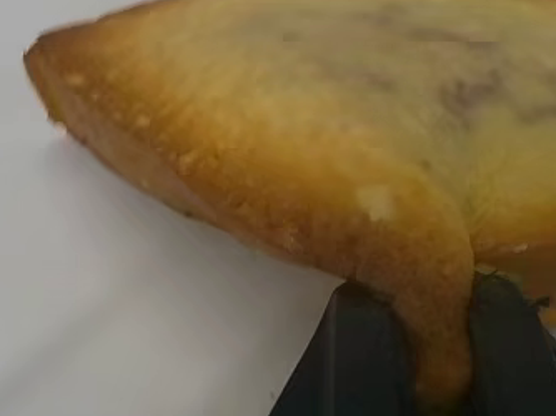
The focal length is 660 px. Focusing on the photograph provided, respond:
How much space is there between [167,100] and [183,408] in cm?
5.4

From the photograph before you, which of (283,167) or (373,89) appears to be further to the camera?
(373,89)

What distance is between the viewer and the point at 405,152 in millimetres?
94

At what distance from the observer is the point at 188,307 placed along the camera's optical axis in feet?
0.429

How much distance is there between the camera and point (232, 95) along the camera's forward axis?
107mm

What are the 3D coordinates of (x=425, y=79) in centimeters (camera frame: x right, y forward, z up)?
(2.7, 12.0, 2.4)

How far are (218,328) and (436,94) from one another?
5.9 cm

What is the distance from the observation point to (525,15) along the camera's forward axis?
0.482ft

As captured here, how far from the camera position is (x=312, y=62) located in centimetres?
11.8

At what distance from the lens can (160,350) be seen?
126 mm

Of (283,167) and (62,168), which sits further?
(62,168)

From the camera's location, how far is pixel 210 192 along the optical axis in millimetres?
97

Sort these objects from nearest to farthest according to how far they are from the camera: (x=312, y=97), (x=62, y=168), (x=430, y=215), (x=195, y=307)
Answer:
(x=430, y=215)
(x=312, y=97)
(x=195, y=307)
(x=62, y=168)

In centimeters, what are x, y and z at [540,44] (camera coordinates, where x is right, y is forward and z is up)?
(5.6, 13.8, 3.6)

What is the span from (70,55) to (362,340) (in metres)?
0.084

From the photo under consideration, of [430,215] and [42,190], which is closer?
[430,215]

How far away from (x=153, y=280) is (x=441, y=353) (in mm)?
75

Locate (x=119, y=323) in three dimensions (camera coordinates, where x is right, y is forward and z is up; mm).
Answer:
(-30, 131, -22)

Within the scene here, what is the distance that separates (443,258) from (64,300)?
85 mm

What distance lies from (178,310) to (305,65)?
0.053 meters

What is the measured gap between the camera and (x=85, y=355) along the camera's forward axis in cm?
12.8

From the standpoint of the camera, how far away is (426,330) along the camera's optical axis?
7.5cm

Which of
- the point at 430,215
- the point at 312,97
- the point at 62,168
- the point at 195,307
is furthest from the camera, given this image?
the point at 62,168
